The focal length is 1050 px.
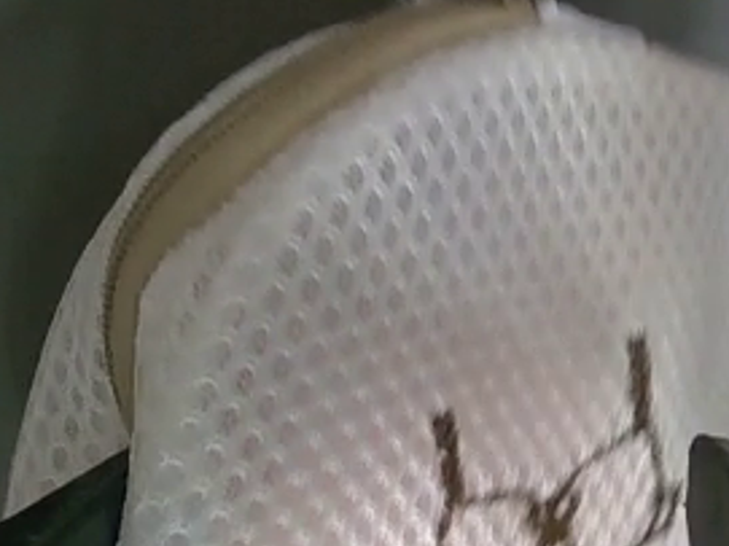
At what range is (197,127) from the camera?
14.0 cm

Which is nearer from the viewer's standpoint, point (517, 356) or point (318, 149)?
point (318, 149)

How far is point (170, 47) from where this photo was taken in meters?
0.165

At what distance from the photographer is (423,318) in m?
0.144

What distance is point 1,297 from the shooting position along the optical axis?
0.170m

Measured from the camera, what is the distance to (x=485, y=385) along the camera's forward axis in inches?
5.93

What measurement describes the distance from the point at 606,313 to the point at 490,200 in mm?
29

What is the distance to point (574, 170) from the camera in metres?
0.154

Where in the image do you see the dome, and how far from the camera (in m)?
(434,299), 0.144 m

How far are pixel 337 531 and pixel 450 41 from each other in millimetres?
67

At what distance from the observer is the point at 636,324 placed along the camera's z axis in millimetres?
164

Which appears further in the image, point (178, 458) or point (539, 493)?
point (539, 493)

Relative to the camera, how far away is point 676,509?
0.176 m

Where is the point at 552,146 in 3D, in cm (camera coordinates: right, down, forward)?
(2.7, -1.8, 15.2)

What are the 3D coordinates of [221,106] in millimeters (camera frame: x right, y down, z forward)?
(-19, -22, 141)

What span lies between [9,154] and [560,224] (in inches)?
3.23

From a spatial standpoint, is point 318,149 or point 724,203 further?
point 724,203
